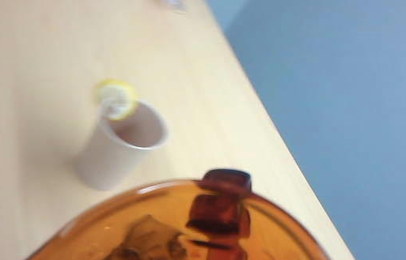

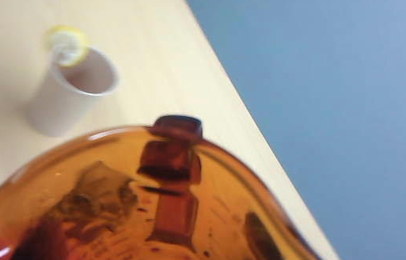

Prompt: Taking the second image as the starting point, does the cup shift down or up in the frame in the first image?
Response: down

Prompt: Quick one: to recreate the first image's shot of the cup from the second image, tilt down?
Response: no

